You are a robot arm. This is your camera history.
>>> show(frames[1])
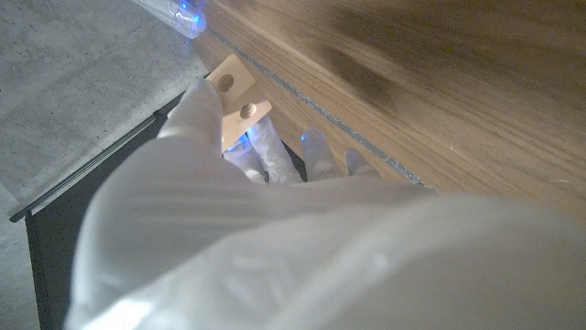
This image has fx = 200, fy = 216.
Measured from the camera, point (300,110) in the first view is 15.6 inches away.
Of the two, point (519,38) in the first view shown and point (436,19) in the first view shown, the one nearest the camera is point (519,38) in the first view shown.
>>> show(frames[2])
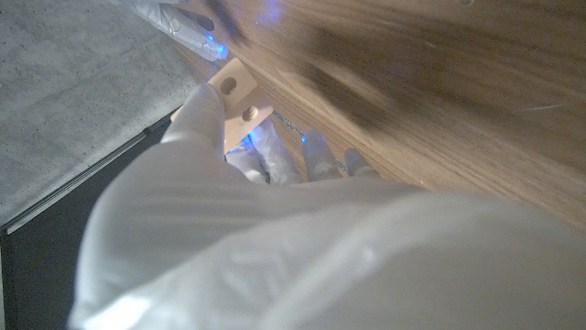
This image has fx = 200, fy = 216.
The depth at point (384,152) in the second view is 8.5 inches.
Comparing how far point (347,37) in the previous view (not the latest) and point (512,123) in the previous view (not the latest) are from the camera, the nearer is point (512,123) in the previous view (not the latest).
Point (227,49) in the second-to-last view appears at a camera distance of 20.0 inches.
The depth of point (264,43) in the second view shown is 10.6 inches.
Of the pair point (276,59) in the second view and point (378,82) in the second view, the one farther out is point (276,59) in the second view.
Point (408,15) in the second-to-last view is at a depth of 5.9 inches.
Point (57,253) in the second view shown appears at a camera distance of 25.6 inches.
